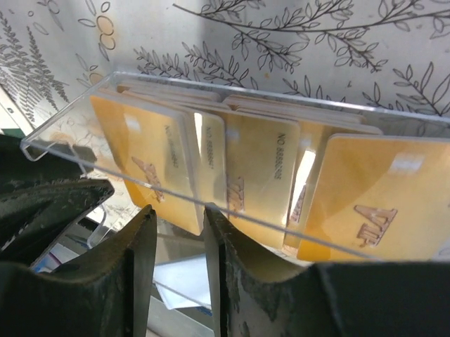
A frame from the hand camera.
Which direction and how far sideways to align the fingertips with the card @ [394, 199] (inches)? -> Looks like 3.3 inches right.
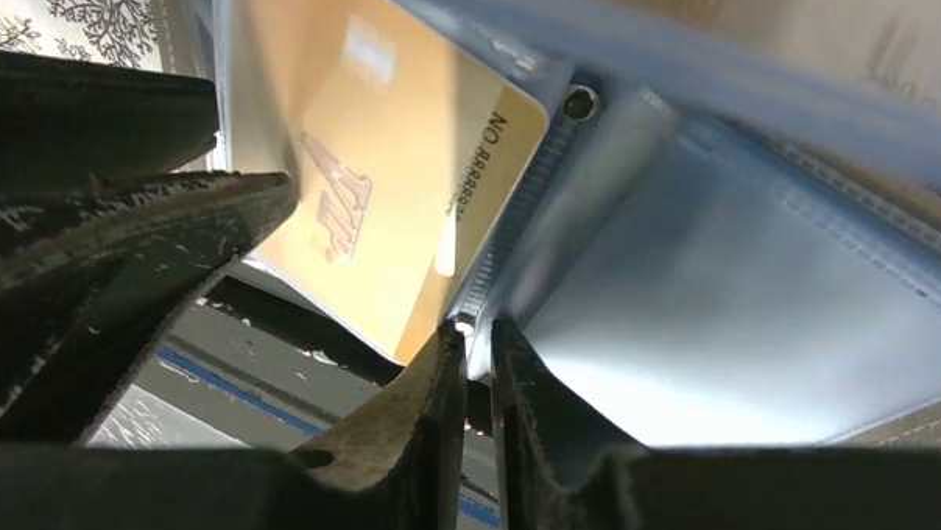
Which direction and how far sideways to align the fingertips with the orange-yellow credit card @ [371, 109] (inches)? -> Looks like 0.7 inches left.
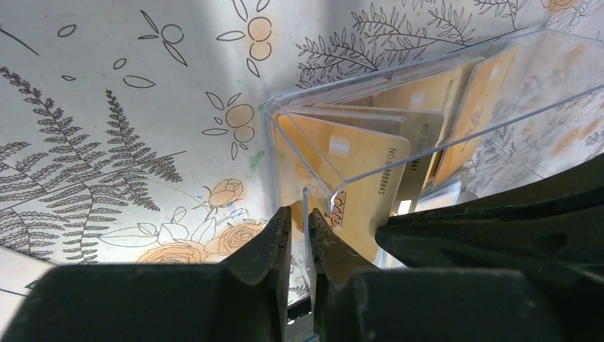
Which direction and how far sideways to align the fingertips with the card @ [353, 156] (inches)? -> Looks like 0.9 inches right.
